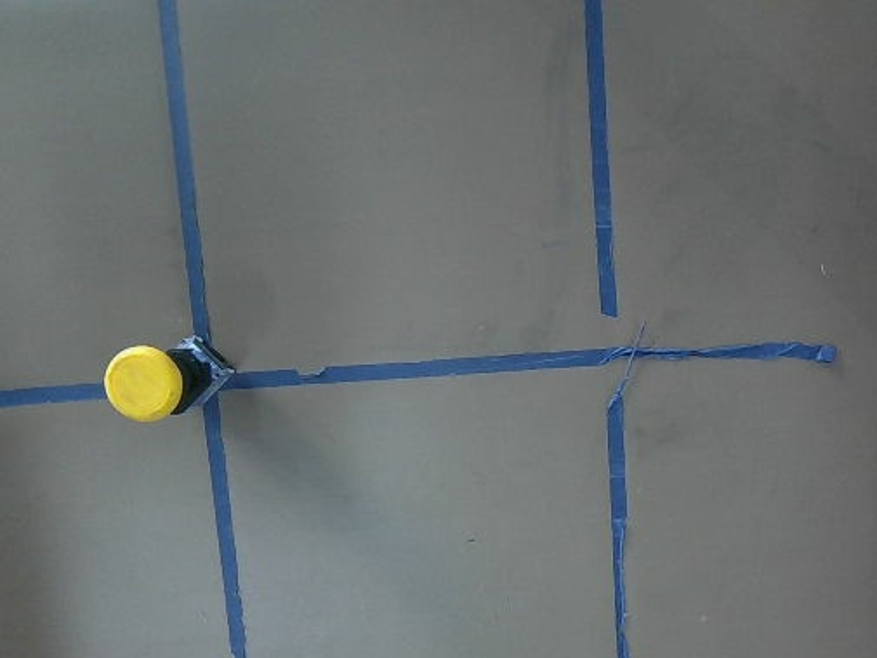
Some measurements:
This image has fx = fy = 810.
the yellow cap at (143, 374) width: 4 centimeters
